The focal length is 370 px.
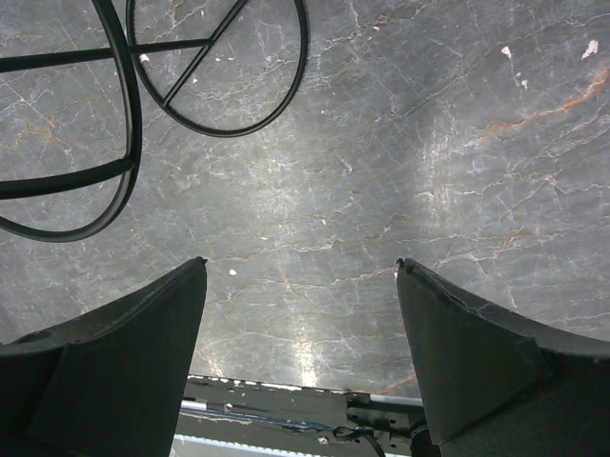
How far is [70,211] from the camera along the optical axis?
1.269ft

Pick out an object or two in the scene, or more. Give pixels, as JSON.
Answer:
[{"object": "black wire stand", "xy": [134, 125]}]

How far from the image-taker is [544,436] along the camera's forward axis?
0.210 ft

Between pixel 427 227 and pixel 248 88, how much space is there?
0.181m

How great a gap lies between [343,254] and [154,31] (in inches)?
9.31

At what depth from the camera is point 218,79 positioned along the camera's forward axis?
291 millimetres

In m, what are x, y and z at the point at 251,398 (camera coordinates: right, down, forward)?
(-0.065, 0.205, 0.448)

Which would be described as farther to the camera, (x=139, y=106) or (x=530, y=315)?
(x=530, y=315)

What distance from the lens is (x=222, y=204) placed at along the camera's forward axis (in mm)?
339

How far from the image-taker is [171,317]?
11.0 cm

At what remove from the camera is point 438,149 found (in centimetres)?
27.6

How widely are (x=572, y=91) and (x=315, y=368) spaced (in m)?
0.333

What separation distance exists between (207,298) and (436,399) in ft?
1.052

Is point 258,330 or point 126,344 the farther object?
point 258,330

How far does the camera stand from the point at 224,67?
0.286 m

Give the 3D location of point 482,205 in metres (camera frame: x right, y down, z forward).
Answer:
(0.137, -0.019, 0.285)

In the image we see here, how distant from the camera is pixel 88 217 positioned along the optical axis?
38.4cm

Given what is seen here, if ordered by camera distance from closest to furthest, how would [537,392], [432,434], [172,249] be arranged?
[537,392] → [432,434] → [172,249]
